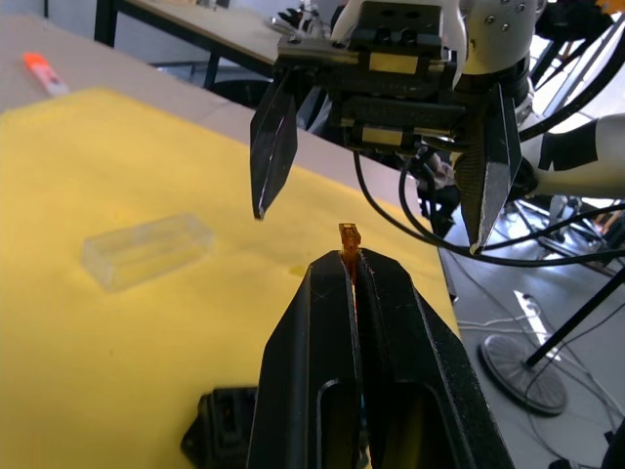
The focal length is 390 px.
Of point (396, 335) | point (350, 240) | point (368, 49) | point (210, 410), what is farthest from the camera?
point (210, 410)

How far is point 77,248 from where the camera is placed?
282 millimetres

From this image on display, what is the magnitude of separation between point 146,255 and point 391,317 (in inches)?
10.81

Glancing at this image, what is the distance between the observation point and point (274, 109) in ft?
0.499

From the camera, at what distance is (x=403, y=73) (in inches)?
5.95

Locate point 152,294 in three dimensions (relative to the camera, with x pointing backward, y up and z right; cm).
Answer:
(-27.3, -4.4, -11.5)

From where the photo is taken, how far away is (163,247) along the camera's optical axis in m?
0.314

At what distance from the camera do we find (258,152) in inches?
5.68

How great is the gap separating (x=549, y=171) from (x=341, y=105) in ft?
0.728

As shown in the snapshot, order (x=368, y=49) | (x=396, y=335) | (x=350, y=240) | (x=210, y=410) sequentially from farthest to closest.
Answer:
(x=210, y=410), (x=368, y=49), (x=350, y=240), (x=396, y=335)

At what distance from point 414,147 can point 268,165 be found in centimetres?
7.1

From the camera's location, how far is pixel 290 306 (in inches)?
2.89

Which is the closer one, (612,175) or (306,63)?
(306,63)

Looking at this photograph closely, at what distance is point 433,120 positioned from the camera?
0.517 feet

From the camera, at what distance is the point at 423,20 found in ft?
0.500

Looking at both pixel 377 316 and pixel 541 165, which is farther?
pixel 541 165

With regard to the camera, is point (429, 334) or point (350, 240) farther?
point (350, 240)

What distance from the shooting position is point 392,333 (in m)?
0.064

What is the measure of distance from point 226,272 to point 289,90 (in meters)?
0.192

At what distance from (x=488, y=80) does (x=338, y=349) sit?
25.1 cm

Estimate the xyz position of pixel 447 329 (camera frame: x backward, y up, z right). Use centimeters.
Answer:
(-6.7, -1.7, 2.4)

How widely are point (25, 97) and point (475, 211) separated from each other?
55.2 cm

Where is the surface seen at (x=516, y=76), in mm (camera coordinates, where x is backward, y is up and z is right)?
(-252, 104, 135)
